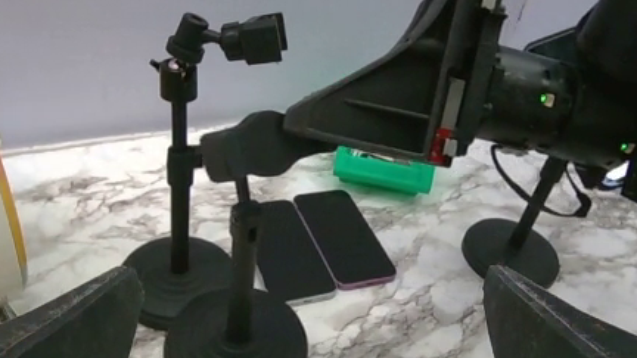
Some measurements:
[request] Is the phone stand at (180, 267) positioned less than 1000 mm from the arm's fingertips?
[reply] Yep
